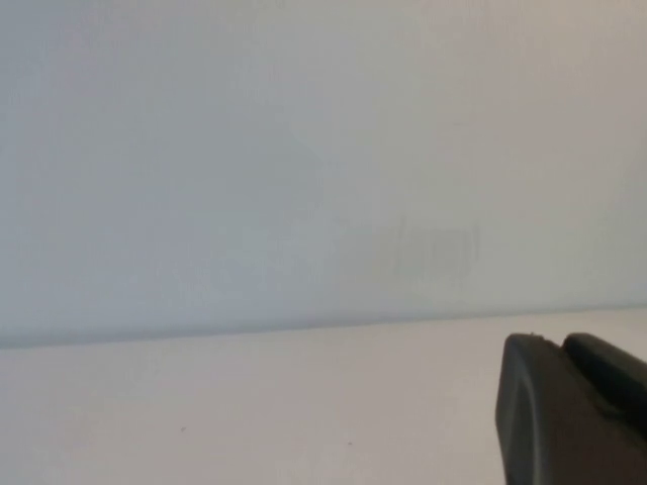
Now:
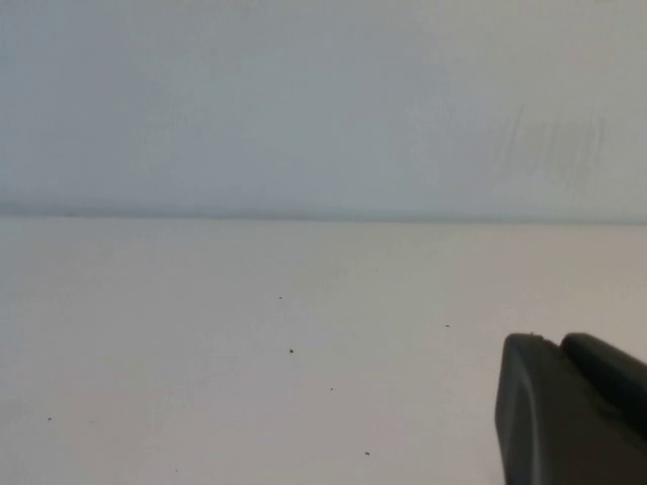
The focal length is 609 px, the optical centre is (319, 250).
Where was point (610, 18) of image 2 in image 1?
[474, 152]
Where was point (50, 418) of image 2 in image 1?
out of view
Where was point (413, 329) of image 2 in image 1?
[316, 468]
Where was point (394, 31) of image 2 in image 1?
[284, 170]
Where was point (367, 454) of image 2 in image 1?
out of view
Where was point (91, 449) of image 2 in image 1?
out of view
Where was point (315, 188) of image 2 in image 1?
[218, 315]
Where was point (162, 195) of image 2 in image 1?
[58, 333]
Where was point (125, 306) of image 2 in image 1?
[18, 468]
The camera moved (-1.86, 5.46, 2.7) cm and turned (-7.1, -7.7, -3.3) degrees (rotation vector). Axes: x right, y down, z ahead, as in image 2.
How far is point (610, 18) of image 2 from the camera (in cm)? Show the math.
Same point in image 1: (474, 152)
Lens distortion: small
With the camera's turn undone = (474, 152) rotated by (7.1, 7.7, 3.3) degrees = (579, 78)
Disparity in y = 78 - 18 = 60 px
Pixels from centre = 78 - 250 = -172 px
Depth = (focal length * move down - pixels from centre * move ahead) / disparity = (609 * 5.46 - (-172) * 2.7) / 60 = (3325.14 - (-464.4)) / 60 = 3789.54 / 60 = 63.2 cm
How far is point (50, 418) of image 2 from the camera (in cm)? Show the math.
Same point in image 1: out of view, so can't triangulate
Depth ~ 39.2 cm
